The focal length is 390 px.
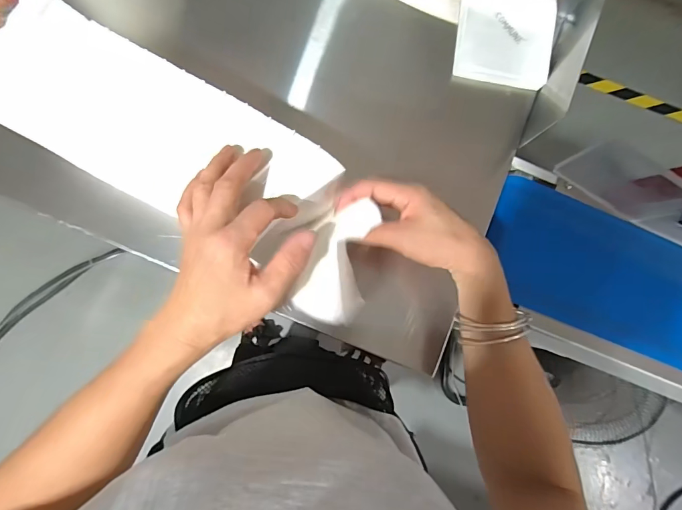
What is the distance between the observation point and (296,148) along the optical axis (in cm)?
34.6

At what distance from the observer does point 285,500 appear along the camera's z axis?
0.707ft

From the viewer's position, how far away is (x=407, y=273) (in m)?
0.546

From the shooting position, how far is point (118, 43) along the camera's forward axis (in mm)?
341

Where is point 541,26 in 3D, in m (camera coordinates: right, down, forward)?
(0.254, -0.290, 0.472)

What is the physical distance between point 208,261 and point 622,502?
1.623 metres

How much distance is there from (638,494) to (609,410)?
681 mm

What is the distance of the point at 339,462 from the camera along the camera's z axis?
0.807 feet

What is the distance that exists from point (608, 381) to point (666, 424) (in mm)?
644

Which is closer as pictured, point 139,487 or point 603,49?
point 139,487

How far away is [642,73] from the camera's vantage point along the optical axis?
1638 mm

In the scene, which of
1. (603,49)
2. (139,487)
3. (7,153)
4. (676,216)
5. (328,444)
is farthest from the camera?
(603,49)

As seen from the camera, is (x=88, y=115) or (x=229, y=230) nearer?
(x=229, y=230)

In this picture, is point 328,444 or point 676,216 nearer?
point 328,444

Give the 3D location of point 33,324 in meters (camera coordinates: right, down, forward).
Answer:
(-0.975, 0.219, 1.298)

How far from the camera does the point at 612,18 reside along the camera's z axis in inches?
65.89

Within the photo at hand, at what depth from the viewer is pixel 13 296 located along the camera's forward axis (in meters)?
1.489

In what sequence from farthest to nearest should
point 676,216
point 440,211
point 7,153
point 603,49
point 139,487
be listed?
point 603,49 > point 7,153 > point 676,216 > point 440,211 > point 139,487

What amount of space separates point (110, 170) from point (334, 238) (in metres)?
0.230

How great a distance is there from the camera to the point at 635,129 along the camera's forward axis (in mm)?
1532

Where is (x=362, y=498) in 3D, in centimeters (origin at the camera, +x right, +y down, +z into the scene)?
(1.2, 13.3, 21.8)

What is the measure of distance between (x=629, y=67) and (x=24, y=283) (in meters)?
2.636

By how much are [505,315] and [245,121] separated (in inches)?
11.25
